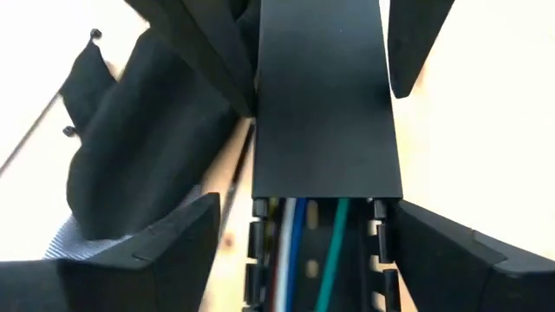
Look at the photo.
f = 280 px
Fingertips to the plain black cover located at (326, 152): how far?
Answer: 26 mm
